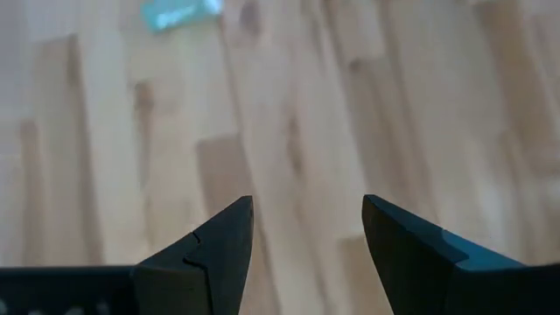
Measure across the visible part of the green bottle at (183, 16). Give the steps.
Physical span ≈ 6.0 cm
Edge pixels: (143, 16), (216, 16)
Apparent span = 216 - 143 = 73 px
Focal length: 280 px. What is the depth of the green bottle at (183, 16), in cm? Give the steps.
Distance = focal length · physical span / apparent span = 280 · 6.0 / 73 = 23.0 cm
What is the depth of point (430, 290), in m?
0.066
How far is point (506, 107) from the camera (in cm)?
23.8
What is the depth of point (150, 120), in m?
0.240
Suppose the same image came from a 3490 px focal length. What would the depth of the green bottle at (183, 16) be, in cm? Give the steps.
Distance = focal length · physical span / apparent span = 3490 · 6.0 / 73 = 286.8 cm
